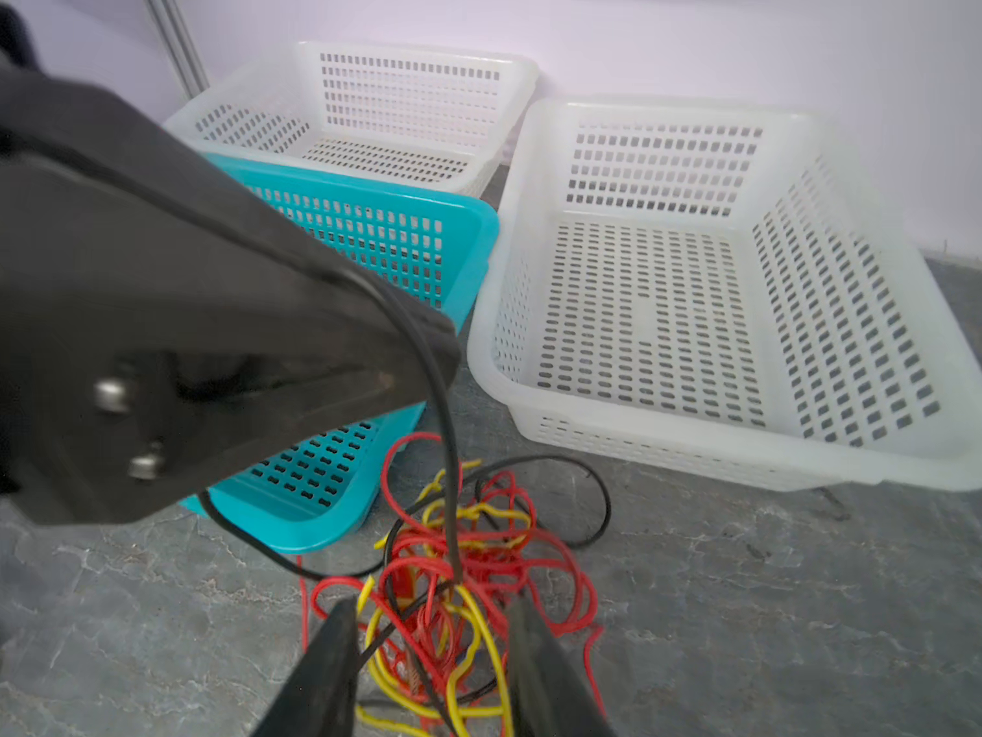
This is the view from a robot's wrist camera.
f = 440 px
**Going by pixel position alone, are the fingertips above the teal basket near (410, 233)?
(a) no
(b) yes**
a

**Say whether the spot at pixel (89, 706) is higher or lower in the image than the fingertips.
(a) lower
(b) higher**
a

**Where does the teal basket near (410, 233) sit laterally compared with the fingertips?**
left: 1.4 centimeters

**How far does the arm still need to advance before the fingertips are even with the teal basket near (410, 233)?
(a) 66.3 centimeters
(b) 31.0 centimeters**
b

